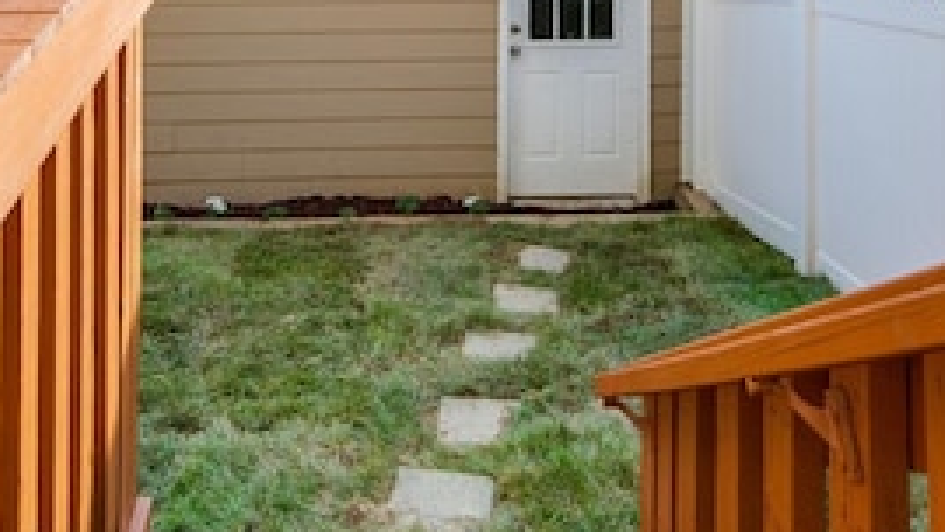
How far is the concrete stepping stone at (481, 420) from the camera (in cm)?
475.8
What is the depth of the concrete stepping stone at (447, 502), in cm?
416.8
